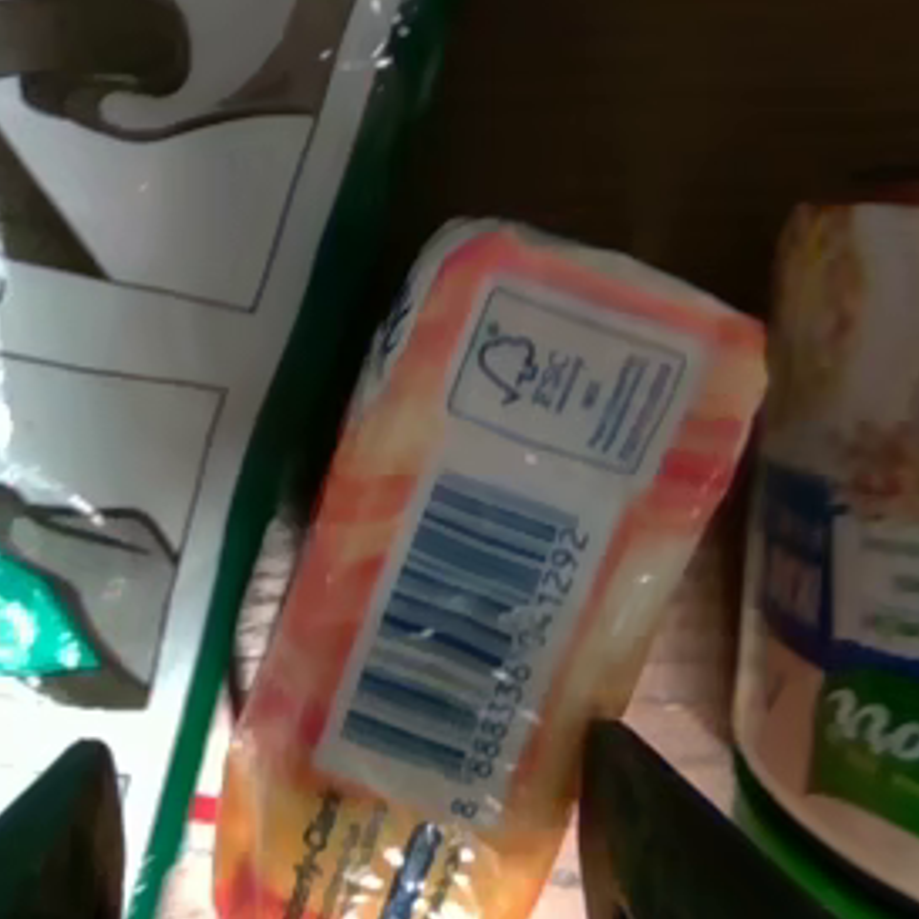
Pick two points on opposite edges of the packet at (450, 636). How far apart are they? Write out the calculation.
Actual span ≈ 3.1 cm
Endpoints: (300, 571), (618, 710)
Span in the image = sqrt((618 - 300)^2 + (710 - 571)^2) = 347 px
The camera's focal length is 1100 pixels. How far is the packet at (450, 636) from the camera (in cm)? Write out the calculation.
Distance from the camera = focal length * actual span / span in the image = 1100 * 3.1 / 347 = 9.8 cm
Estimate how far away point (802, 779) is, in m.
0.100
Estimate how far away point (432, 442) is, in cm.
9.3
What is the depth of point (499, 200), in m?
0.134
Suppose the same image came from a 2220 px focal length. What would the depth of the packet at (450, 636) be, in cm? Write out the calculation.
Distance from the camera = focal length * actual span / span in the image = 2220 * 3.1 / 347 = 19.8 cm
